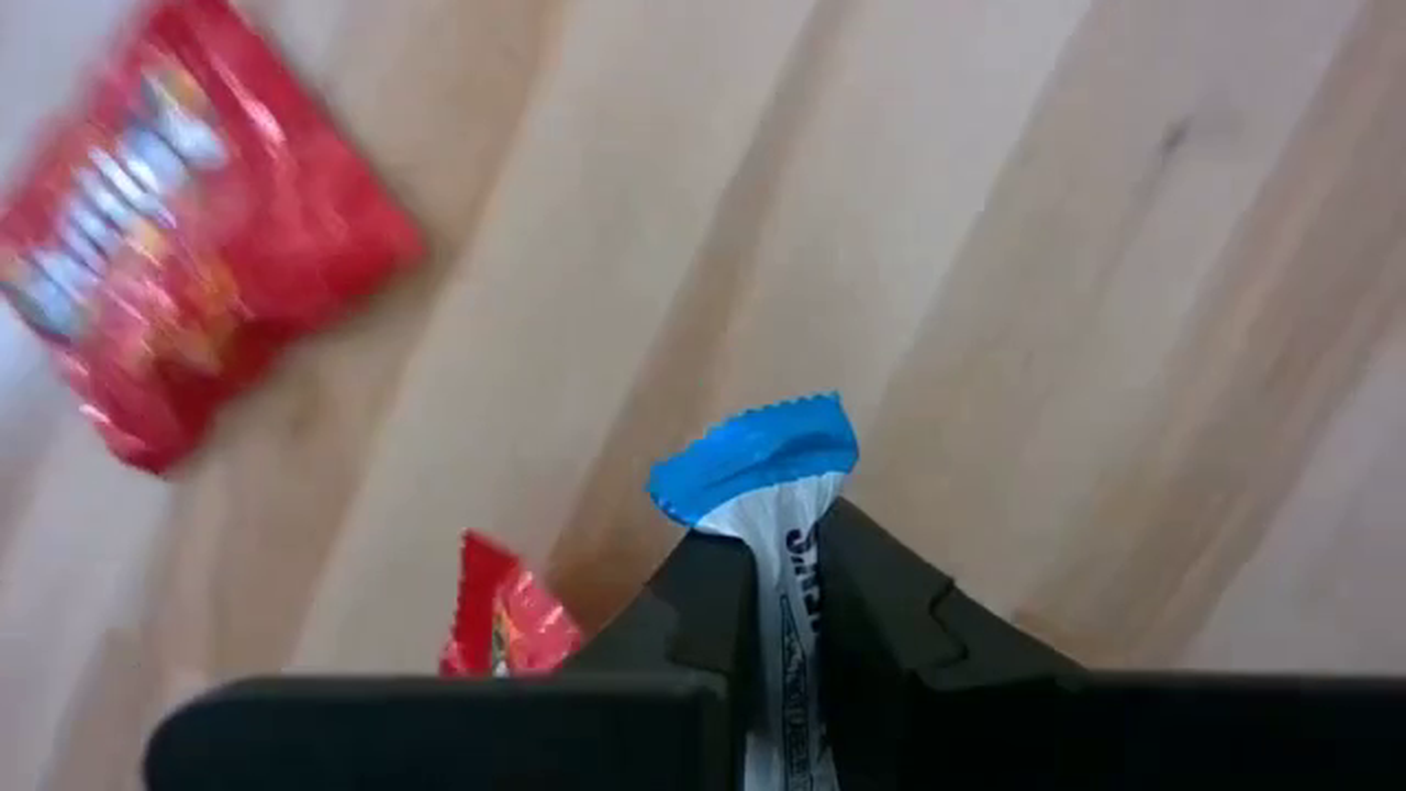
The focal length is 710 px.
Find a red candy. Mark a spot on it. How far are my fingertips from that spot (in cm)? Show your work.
Where the fingertips would meet: pixel (775, 527), depth ≈ 11.0 cm
Red candy: pixel (187, 220), depth ≈ 14.2 cm
Ahead = object depth - fingertip depth = 14.2 - 11.0 = 3.2 cm
Right of the fingertips ≈ -11.5 cm
Down from the fingertips ≈ -5.6 cm
Distance = √(ahead² + right² + down²) = √(3.2² + (-11.5)² + (-5.6)²) = 13.2 cm
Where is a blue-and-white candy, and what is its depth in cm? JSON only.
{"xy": [756, 475], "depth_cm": 9.6}
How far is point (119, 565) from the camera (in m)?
0.162
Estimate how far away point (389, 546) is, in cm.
15.5
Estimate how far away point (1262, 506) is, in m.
0.137
